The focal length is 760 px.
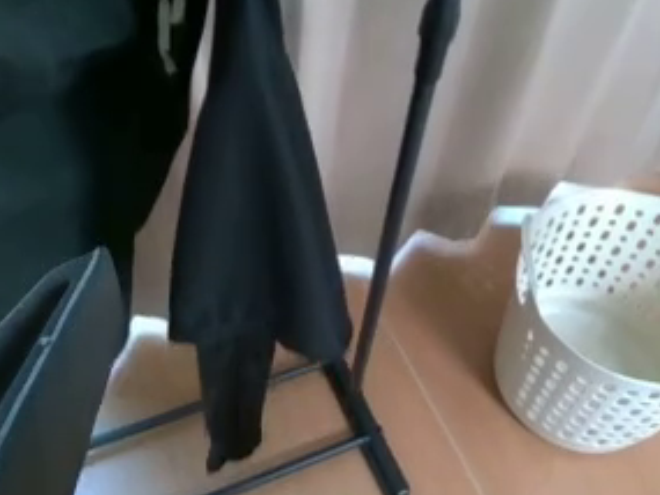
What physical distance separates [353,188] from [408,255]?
32.2 cm

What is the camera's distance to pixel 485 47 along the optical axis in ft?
3.593

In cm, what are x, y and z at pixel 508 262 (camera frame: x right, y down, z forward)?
(37.4, 3.2, 156.2)

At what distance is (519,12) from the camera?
40.61 inches

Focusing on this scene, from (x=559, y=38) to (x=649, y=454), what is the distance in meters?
0.740

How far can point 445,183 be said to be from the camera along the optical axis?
1385 mm

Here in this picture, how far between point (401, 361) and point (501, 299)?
10.22 inches

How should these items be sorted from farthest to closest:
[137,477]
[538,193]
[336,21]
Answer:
[538,193], [137,477], [336,21]

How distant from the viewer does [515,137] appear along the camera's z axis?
133.7 centimetres

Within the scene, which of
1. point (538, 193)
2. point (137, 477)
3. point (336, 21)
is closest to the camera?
point (336, 21)

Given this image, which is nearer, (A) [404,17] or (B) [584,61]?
(A) [404,17]

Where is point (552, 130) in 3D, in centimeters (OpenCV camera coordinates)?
(40.8, -21.3, 137.9)

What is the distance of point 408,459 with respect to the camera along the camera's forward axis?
1272 millimetres

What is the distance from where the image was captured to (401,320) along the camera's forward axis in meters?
1.456

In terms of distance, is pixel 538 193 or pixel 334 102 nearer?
pixel 334 102

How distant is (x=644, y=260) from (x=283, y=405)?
0.701 m

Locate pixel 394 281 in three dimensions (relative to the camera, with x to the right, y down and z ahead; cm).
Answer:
(13.3, 6.9, 151.6)

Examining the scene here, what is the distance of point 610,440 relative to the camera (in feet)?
4.016

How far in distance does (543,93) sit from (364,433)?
649mm

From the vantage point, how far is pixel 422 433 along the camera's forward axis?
51.29 inches

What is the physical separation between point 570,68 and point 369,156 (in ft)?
1.184

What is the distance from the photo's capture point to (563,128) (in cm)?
139.0

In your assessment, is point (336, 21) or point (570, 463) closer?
point (336, 21)
